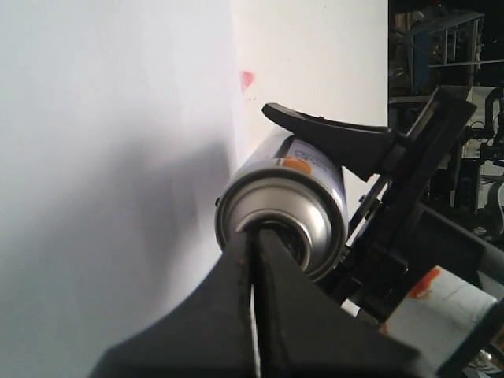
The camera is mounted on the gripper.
How far forward, along the gripper's axis, is the spray can located at (x=287, y=189) from the tips of the jaws in cm? Around 3.2 centimeters.
For this frame, decide whether the end effector is aligned with the spray can located at (x=287, y=189) to within 4 centimeters. Yes.
